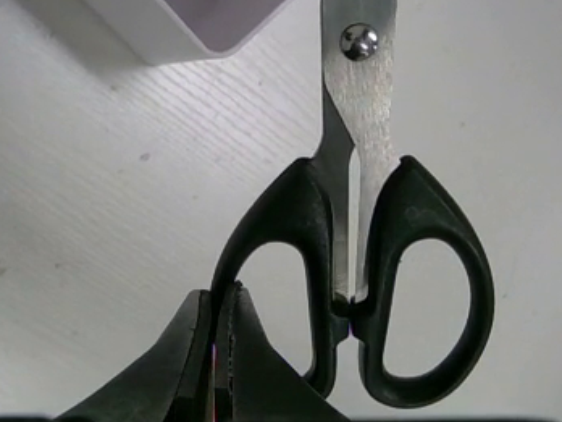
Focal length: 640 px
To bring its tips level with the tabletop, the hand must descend 16cm.
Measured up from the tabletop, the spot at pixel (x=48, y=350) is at 0cm.
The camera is 29cm above the tabletop.
